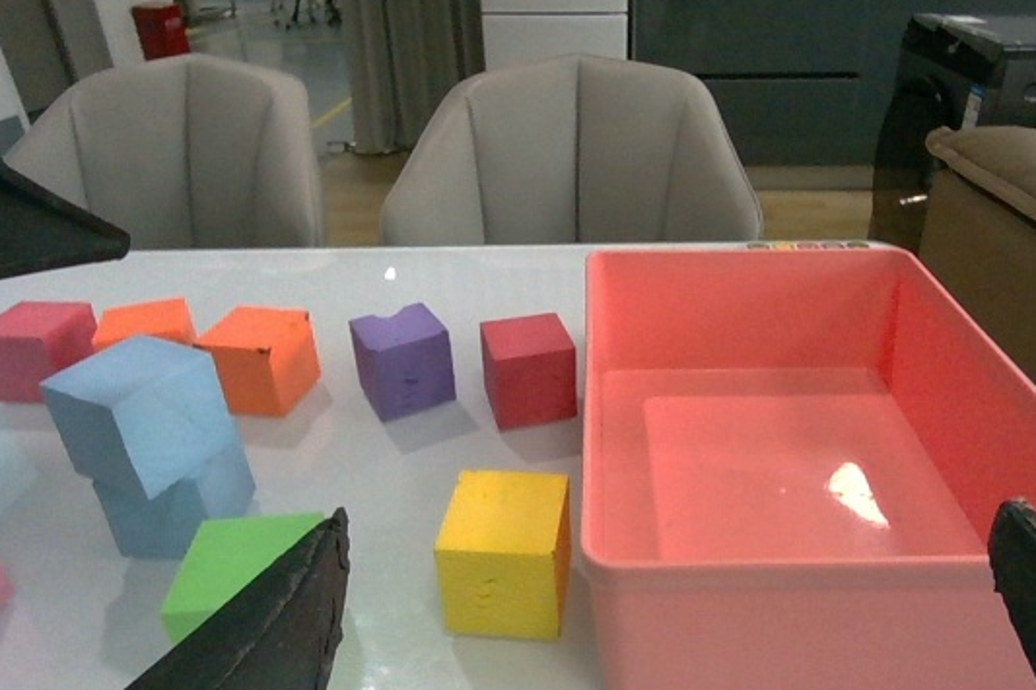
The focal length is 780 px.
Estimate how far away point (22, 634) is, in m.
0.415
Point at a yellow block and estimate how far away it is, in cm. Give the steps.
Pixel: (502, 549)
Edges: (498, 634), (507, 473)
Size in pixels = √((507 - 498)² + (634 - 473)²) = 161 px
True size ≈ 8.3 cm
Distance from the camera = focal length × true size / size in pixels = 780 × 8.3 / 161 = 40.2 cm
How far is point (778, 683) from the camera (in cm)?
35.2
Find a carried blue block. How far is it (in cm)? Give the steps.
Pixel: (138, 409)
Edges: (111, 346), (175, 481)
Size in pixels = √((175 - 111)² + (481 - 346)²) = 149 px
True size ≈ 8.2 cm
Distance from the camera = focal length × true size / size in pixels = 780 × 8.2 / 149 = 42.9 cm
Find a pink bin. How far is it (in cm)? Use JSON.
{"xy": [809, 444], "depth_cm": 54.4}
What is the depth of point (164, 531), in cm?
44.2
